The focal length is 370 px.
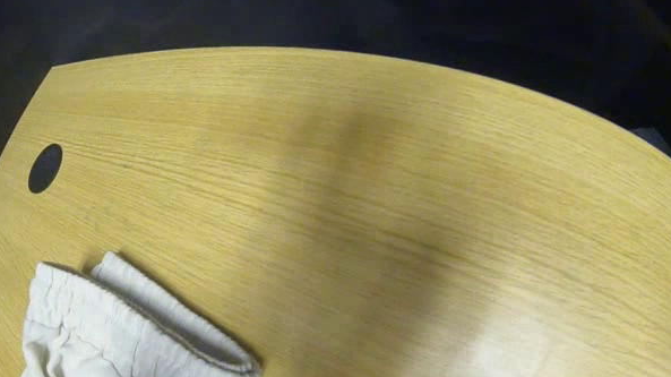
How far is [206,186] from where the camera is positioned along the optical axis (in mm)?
212

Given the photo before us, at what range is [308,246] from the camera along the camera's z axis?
7.22 inches

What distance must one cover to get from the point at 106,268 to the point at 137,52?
0.42m

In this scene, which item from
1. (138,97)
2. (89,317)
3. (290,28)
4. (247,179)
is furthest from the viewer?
(290,28)

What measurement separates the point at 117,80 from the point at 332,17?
38.3 cm

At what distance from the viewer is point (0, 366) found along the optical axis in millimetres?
177

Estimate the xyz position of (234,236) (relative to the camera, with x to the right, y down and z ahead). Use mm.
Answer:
(-56, 30, 193)

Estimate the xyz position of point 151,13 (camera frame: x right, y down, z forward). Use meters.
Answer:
(-0.231, -0.313, 0.435)

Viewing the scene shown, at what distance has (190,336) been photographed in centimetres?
15.8

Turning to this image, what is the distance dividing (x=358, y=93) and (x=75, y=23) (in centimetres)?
42.1

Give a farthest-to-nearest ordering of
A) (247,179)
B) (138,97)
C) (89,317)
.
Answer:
(138,97)
(247,179)
(89,317)

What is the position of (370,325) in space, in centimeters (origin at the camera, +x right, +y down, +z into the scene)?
(2.0, 7.0, 16.0)

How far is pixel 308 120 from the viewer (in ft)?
0.72

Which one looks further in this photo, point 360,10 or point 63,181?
point 360,10

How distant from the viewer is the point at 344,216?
0.616 feet

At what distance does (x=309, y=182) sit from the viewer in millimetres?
200

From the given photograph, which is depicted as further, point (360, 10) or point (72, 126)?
point (360, 10)

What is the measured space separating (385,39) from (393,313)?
55.4cm

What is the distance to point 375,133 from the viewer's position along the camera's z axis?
0.686 feet

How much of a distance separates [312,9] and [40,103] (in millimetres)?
434

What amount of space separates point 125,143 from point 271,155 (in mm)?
129

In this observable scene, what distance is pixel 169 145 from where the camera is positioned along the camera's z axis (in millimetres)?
236

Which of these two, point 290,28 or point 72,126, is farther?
point 290,28
